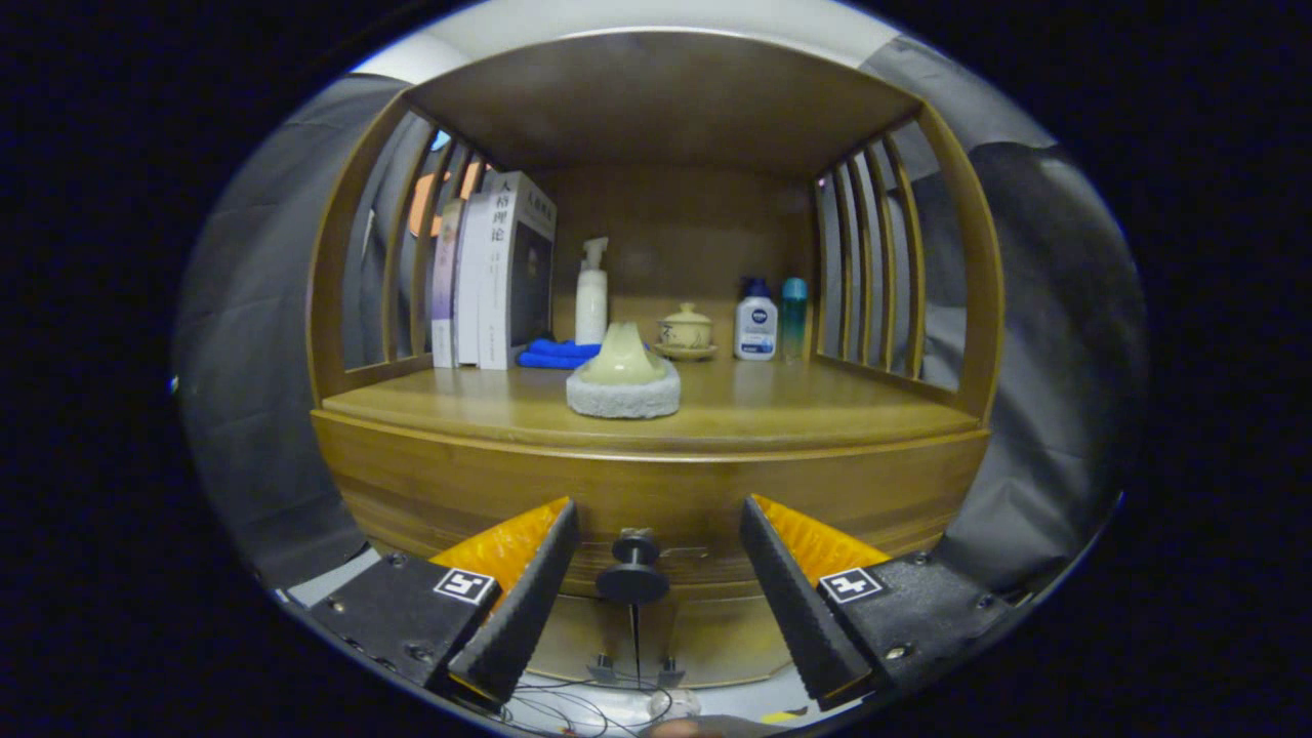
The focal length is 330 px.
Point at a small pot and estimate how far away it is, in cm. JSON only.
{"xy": [685, 326], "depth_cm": 42.0}
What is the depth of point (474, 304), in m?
0.324
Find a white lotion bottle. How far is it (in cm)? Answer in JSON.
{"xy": [589, 295], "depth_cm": 44.3}
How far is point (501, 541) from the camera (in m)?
0.098
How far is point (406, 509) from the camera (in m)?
0.154
